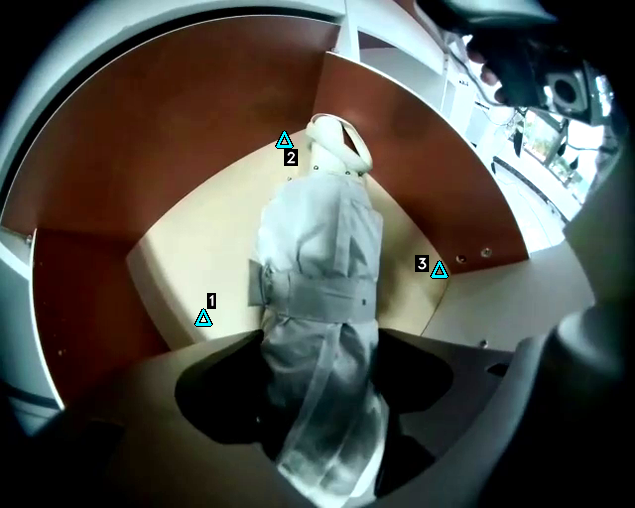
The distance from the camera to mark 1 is 11 centimetres.
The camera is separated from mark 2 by 16 centimetres.
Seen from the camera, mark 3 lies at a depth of 16 centimetres.
